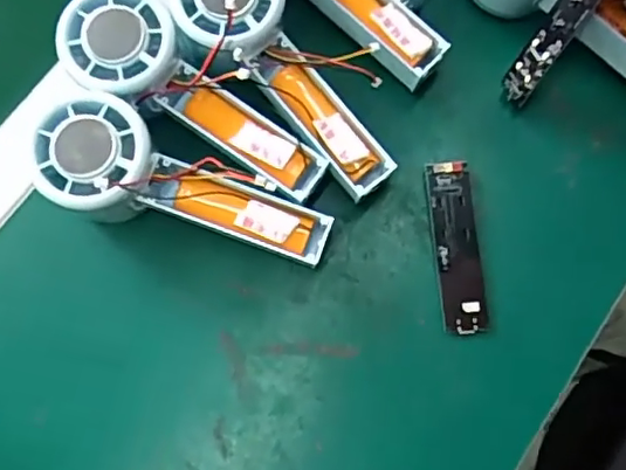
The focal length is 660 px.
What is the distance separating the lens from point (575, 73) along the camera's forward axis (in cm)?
37.4

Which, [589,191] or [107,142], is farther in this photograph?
[589,191]

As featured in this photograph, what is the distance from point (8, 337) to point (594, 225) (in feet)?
1.084

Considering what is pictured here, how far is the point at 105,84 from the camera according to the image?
1.070ft

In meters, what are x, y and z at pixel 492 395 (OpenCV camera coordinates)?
(0.093, 0.082, 0.345)

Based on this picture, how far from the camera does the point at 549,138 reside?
0.376m

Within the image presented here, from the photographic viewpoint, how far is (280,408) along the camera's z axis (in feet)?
1.141

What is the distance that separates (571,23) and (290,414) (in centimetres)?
24.8

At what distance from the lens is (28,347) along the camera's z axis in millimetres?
373

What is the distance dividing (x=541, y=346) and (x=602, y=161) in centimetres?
11.4

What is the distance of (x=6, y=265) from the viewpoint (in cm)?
37.2

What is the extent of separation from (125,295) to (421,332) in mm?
161

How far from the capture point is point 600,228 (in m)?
0.365

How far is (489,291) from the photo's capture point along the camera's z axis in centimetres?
35.5

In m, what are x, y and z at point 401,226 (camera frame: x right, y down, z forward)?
(0.049, -0.006, 0.362)

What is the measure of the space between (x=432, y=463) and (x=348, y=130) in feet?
0.577

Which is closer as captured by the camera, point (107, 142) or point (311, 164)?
point (107, 142)

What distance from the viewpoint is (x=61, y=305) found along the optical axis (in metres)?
0.372

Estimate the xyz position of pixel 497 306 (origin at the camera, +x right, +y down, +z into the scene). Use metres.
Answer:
(0.099, 0.038, 0.354)

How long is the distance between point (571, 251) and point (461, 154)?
8.1cm
